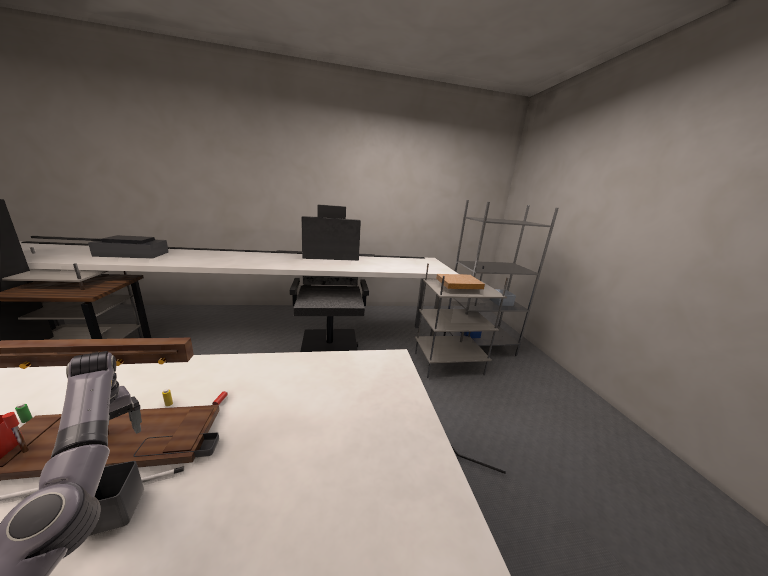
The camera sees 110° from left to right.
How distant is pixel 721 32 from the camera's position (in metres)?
1.749

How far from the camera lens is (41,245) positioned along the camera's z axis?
247.7 cm

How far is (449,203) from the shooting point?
12.277ft

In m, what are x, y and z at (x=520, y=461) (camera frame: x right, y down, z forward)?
(0.903, 1.148, 1.795)

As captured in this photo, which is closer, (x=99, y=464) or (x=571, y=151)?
(x=99, y=464)

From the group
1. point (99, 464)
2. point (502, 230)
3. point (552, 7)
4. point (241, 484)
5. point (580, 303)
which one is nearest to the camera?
point (99, 464)

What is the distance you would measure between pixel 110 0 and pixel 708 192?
472.2 centimetres

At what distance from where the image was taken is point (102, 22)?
8.387 ft

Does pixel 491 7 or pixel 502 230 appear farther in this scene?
pixel 502 230

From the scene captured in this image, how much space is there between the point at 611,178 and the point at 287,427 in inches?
124.32

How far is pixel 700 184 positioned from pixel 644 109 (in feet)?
2.650

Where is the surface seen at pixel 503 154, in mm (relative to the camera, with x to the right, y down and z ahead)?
(1605, -1792, 3644)

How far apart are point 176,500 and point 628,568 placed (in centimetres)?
198.0

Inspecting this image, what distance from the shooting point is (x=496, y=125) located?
3504 mm

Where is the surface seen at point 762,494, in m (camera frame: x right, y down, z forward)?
(2.165, 1.181, 1.552)

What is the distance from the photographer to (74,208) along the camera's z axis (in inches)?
119.29

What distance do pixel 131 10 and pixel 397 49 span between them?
2312mm

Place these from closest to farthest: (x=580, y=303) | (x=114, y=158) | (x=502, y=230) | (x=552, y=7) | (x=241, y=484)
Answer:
(x=241, y=484) → (x=552, y=7) → (x=580, y=303) → (x=114, y=158) → (x=502, y=230)

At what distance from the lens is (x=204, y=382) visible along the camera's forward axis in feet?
3.926

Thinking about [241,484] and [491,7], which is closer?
[241,484]

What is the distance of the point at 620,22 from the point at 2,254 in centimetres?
467.1

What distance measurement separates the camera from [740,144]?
1.659 metres

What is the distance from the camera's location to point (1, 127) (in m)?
2.704
